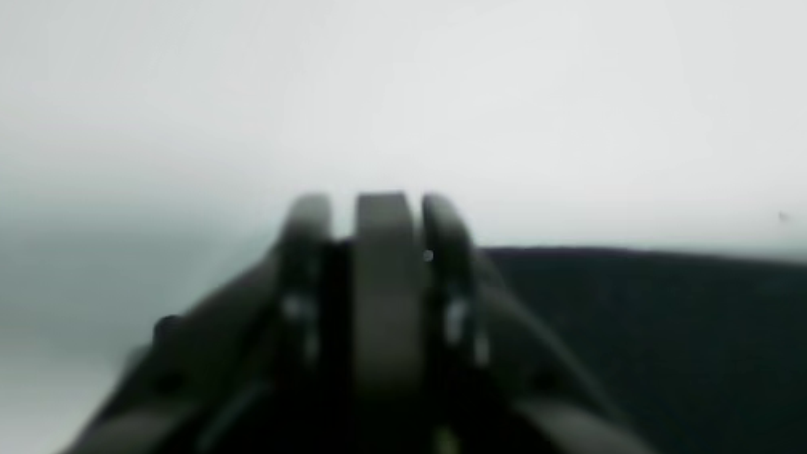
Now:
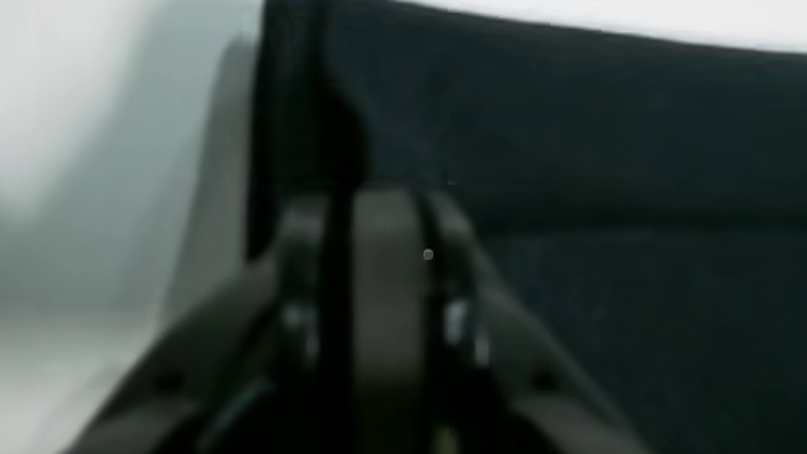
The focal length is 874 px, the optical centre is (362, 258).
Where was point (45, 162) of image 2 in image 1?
out of view
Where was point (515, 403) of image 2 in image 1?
on the gripper
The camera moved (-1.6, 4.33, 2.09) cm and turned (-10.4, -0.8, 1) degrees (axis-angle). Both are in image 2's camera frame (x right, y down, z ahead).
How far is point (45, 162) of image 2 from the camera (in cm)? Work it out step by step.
Same point in image 1: out of view, so can't triangulate
Depth by eye ≈ 20.6 cm
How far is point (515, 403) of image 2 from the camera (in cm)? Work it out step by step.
Same point in image 1: it moves with the camera, so can't triangulate
Depth by eye ≈ 8.2 cm
